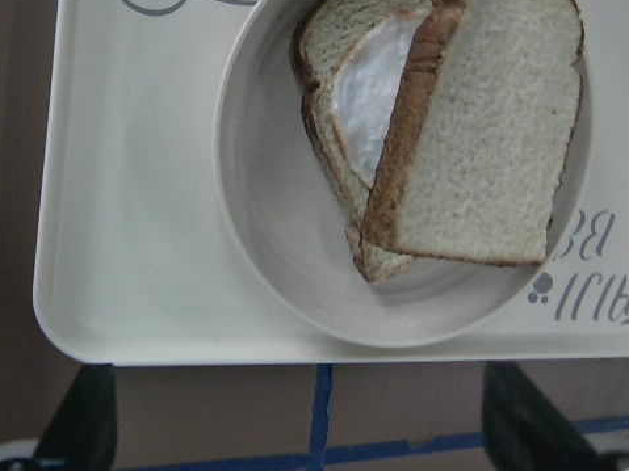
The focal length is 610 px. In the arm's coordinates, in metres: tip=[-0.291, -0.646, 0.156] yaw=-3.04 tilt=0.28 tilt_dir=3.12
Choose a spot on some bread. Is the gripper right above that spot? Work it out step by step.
Bread: pixel (489, 93)
Where the gripper would land: (199, 250)
Error right in the image ≈ 0.107 m
Error up in the image ≈ 0.073 m
Image right, in the arm's axes = (cos(yaw), sin(yaw)) = (cos(-3.04), sin(-3.04)) = (-0.995, -0.101)
Image up, in the arm's axes = (-sin(yaw), cos(yaw)) = (0.101, -0.995)
Move = error right × image right + error up × image up = 0.107 × (-0.995, -0.101) + 0.073 × (0.101, -0.995) = (-0.099, -0.083) m
Target = tip + move = (-0.291, -0.646) + (-0.099, -0.083) = (-0.390, -0.729) m
Distance to move = √((-0.099)² + (-0.083)²) = 0.129 m
Lined up (within 0.02 m)? 0.129 ≥ 0.02, so no
